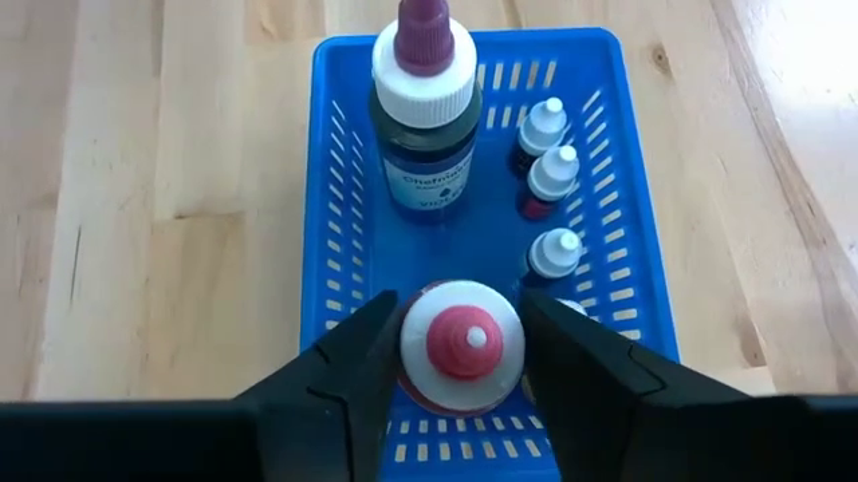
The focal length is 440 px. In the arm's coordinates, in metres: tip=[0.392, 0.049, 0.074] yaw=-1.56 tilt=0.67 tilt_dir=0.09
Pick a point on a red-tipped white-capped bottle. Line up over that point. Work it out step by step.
Red-tipped white-capped bottle: at (463, 334)
Going straight down, the gripper lands at: (469, 314)
Error right in the picture ~ -0.002 m
Error up in the picture ~ -0.007 m
Picture right, in the arm's axes = (cos(yaw), sin(yaw)) = (cos(-1.56), sin(-1.56)) = (0.011, -1.000)
Picture up, in the arm's axes = (-sin(yaw), cos(yaw)) = (1.000, 0.011)
Move = error right * picture right + error up * picture up = -0.002 * (0.011, -1.000) + (-0.007) * (1.000, 0.011) = (-0.007, 0.002) m
Goal = tip + move = (0.392, 0.049) + (-0.007, 0.002) = (0.385, 0.051) m
Length of the move = sqrt((-0.007)**2 + 0.002**2) = 0.007 m
Lined up to begin with (within 0.02 m)? 0.007 < 0.02, so yes
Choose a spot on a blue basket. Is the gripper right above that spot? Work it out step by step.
Blue basket: at (373, 253)
Going straight down, the gripper lands at: (469, 314)
Error right in the picture ~ -0.040 m
Error up in the picture ~ 0.038 m
Picture right, in the arm's axes = (cos(yaw), sin(yaw)) = (cos(-1.56), sin(-1.56)) = (0.011, -1.000)
Picture up, in the arm's axes = (-sin(yaw), cos(yaw)) = (1.000, 0.011)
Move = error right * picture right + error up * picture up = -0.040 * (0.011, -1.000) + 0.038 * (1.000, 0.011) = (0.038, 0.040) m
Goal = tip + move = (0.392, 0.049) + (0.038, 0.040) = (0.430, 0.089) m
Length of the move = sqrt(0.038**2 + 0.040**2) = 0.055 m
Lined up (within 0.02 m)? 0.055 >= 0.02, so no
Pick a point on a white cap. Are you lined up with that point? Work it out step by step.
White cap: at (553, 173)
Going straight down, the gripper lands at: (469, 314)
Error right in the picture ~ 0.033 m
Error up in the picture ~ 0.058 m
Picture right, in the arm's axes = (cos(yaw), sin(yaw)) = (cos(-1.56), sin(-1.56)) = (0.011, -1.000)
Picture up, in the arm's axes = (-sin(yaw), cos(yaw)) = (1.000, 0.011)
Move = error right * picture right + error up * picture up = 0.033 * (0.011, -1.000) + 0.058 * (1.000, 0.011) = (0.058, -0.032) m
Goal = tip + move = (0.392, 0.049) + (0.058, -0.032) = (0.450, 0.017) m
Length of the move = sqrt(0.058**2 + (-0.032)**2) = 0.066 m
Lined up (within 0.02 m)? 0.066 >= 0.02, so no
